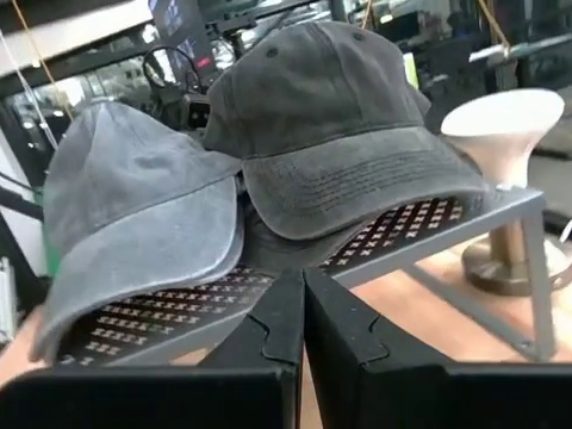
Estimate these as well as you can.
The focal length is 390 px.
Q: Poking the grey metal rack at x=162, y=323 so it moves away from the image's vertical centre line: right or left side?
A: Right
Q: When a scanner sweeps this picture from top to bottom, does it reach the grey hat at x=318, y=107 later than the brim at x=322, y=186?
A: No
